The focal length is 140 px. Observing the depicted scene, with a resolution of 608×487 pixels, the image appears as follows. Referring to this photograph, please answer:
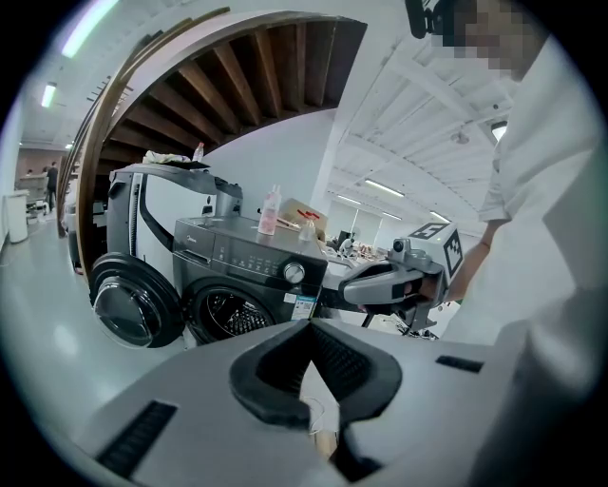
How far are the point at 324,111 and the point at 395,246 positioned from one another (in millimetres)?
2209

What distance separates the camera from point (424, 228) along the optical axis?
0.192 meters

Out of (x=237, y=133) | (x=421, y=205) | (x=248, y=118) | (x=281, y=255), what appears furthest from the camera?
(x=421, y=205)

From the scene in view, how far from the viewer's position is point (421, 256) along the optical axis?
0.163m

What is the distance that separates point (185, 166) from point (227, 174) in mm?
1123

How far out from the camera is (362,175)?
11.584ft

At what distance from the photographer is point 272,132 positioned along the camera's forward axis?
1539mm

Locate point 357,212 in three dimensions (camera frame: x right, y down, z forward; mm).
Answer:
(2016, -1242, 5332)

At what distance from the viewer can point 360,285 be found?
0.160 meters

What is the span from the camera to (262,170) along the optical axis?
1656 millimetres

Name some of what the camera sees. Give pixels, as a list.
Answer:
- white machine (142,205)

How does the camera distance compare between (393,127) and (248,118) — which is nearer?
(248,118)

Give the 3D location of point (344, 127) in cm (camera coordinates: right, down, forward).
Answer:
(54.6, -165.5, 167.1)

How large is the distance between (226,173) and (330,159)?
1.532m

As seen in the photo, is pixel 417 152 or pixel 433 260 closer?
pixel 433 260

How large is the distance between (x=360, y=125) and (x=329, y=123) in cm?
59.7

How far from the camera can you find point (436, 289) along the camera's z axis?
0.153 meters

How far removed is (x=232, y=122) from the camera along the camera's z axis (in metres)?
1.258
